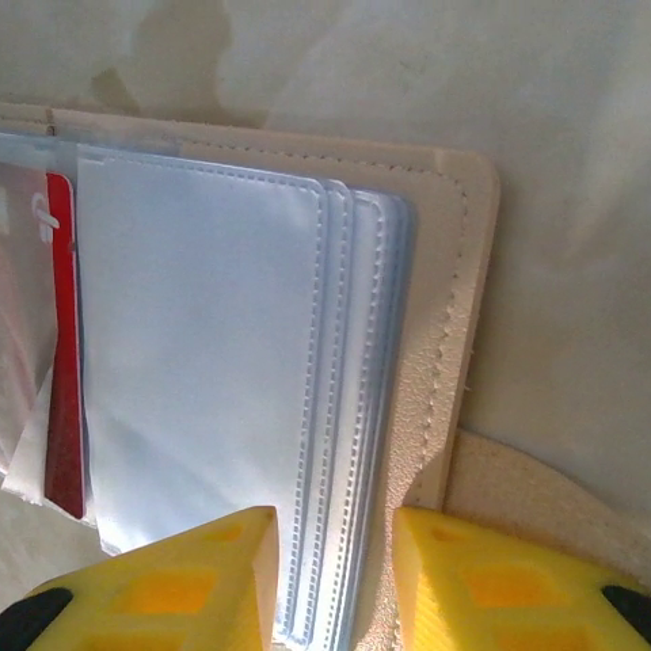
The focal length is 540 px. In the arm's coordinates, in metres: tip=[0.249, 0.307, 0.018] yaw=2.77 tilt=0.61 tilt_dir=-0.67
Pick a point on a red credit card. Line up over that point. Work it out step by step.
Red credit card: pixel (65, 475)
Where the gripper would land: (350, 521)
Offset right in the picture ≈ -0.079 m
Offset up in the picture ≈ -0.012 m, after correcting for the viewing angle (in raw pixels, the point is above the landing spot)
Picture right, in the arm's axes = (cos(yaw), sin(yaw)) = (cos(2.77), sin(2.77)) = (-0.932, 0.363)
Picture up, in the arm's axes = (-sin(yaw), cos(yaw)) = (-0.363, -0.932)
Move = offset right × picture right + offset up × picture up = -0.079 × (-0.932, 0.363) + (-0.012) × (-0.363, -0.932) = (0.078, -0.017) m
New position = tip + move = (0.249, 0.307) + (0.078, -0.017) = (0.327, 0.290) m
Length of the move = √(0.078² + (-0.017)²) = 0.080 m
Lined up already (within 0.02 m)? 0.080 ≥ 0.02, so no
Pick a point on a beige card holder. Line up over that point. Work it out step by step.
Beige card holder: pixel (450, 186)
Where the gripper would land: (350, 521)
Offset right in the picture ≈ 0.014 m
Offset up in the picture ≈ 0.059 m
Picture right, in the arm's axes = (cos(yaw), sin(yaw)) = (cos(2.77), sin(2.77)) = (-0.932, 0.363)
Picture up, in the arm's axes = (-sin(yaw), cos(yaw)) = (-0.363, -0.932)
Move = offset right × picture right + offset up × picture up = 0.014 × (-0.932, 0.363) + 0.059 × (-0.363, -0.932) = (-0.034, -0.050) m
New position = tip + move = (0.249, 0.307) + (-0.034, -0.050) = (0.215, 0.257) m
Length of the move = √((-0.034)² + (-0.050)²) = 0.060 m
Lined up already (within 0.02 m)? 0.060 ≥ 0.02, so no
